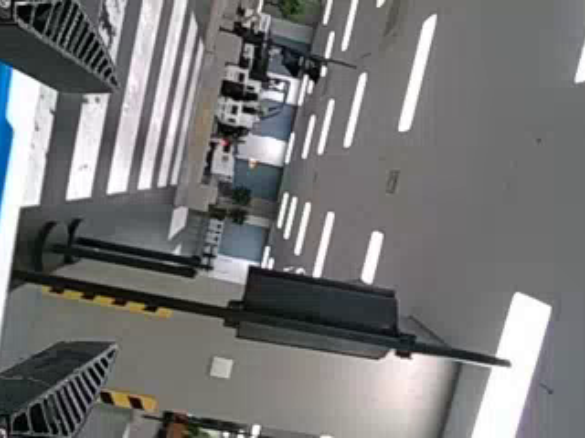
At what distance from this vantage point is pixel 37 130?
6.052 ft

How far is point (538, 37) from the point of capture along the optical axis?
2492 mm

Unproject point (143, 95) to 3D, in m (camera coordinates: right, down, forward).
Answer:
(-1.311, -1.087, 3.396)

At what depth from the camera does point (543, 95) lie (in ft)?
7.684

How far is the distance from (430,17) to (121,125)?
3275 millimetres

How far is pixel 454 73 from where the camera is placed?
11.239ft

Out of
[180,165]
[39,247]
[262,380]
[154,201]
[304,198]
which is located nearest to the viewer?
[39,247]

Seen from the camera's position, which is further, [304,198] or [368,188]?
[304,198]

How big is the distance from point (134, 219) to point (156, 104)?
3.889 feet

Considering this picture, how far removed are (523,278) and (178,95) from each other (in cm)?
412.8

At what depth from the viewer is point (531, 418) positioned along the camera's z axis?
196.9 centimetres

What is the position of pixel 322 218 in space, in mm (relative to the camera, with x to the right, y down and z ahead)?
(523, -16, 7067)

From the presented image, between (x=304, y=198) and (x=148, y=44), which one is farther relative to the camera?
(x=304, y=198)

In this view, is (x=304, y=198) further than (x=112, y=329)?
Yes

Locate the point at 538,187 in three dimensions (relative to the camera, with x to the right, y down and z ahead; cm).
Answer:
(134.8, -17.6, 224.0)

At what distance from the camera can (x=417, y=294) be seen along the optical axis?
330.0 centimetres

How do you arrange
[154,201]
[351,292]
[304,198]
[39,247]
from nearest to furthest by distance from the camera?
1. [351,292]
2. [39,247]
3. [154,201]
4. [304,198]

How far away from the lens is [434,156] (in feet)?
11.444

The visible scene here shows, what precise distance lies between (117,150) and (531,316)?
2.957 meters

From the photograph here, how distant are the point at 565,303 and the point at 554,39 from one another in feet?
4.999

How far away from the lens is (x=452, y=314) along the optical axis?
278.9 centimetres

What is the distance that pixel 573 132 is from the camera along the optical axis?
208.7 cm

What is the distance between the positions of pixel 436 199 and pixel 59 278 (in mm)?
2787
